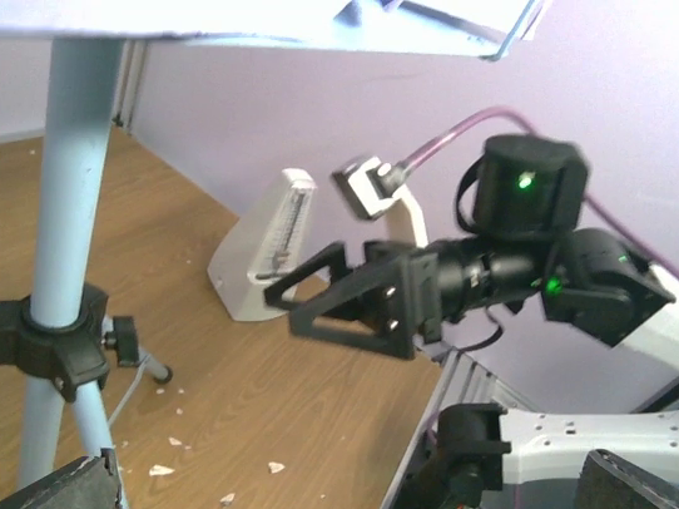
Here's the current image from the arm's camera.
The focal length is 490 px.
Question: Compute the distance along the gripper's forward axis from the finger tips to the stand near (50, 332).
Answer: Looks like 11.5 centimeters.

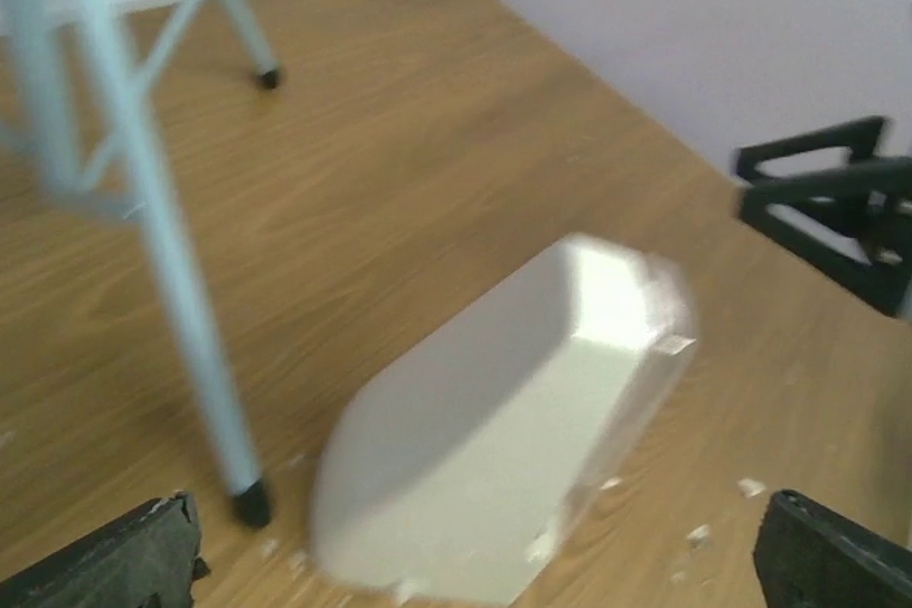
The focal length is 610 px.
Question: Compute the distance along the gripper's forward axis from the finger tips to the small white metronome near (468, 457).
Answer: Looks like 9.7 centimeters.

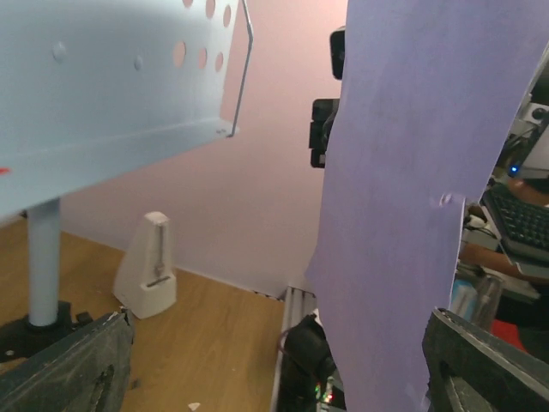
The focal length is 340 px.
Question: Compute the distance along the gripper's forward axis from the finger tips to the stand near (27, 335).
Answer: Looks like 12.4 centimeters.

